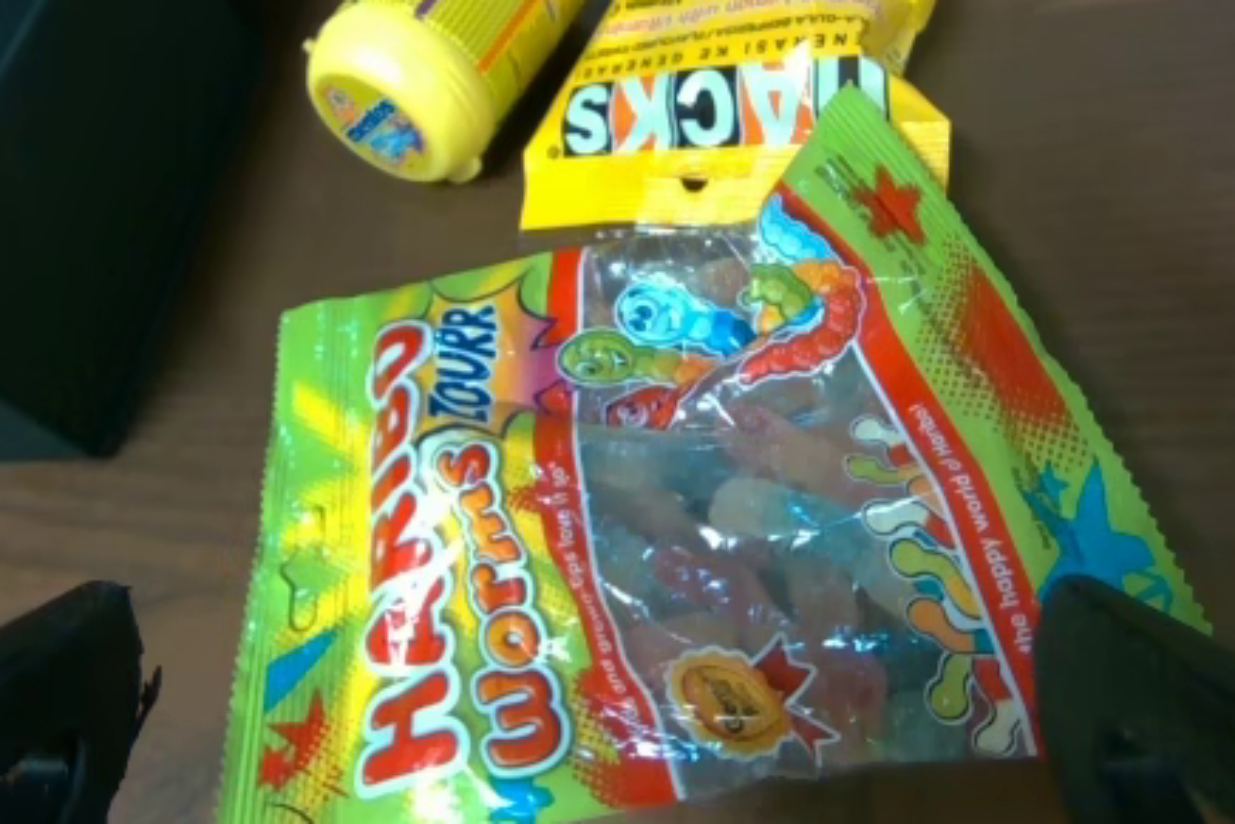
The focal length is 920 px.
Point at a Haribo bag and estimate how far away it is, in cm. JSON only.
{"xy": [698, 477], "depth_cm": 18.9}
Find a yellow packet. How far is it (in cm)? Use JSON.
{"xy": [771, 7], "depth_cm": 23.3}
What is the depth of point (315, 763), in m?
0.184
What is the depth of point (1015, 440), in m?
0.172
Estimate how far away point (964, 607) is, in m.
0.161
